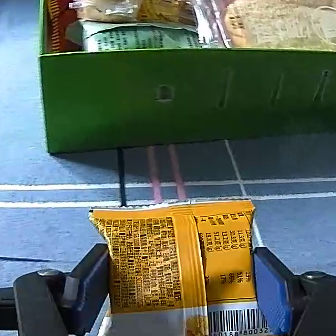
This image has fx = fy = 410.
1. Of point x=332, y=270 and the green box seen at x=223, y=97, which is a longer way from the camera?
The green box seen at x=223, y=97.
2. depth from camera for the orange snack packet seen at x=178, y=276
13.1 centimetres.
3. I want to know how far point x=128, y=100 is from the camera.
23.1 centimetres.
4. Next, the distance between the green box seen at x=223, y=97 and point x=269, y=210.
7.2 centimetres.
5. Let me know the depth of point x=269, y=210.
22.9 centimetres.
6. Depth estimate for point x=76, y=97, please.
22.0 centimetres.
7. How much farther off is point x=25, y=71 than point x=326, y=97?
4.0 centimetres.
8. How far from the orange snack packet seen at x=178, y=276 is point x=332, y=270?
11.1 centimetres.
